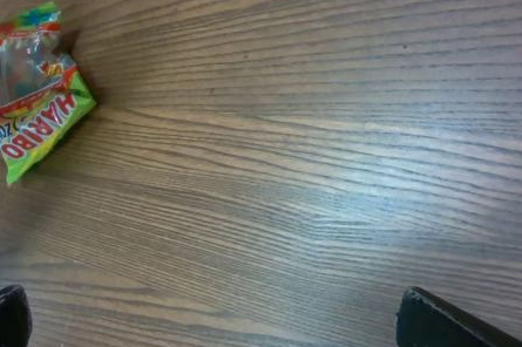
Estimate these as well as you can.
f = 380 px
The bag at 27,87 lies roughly 37.5 cm from the fingertips.
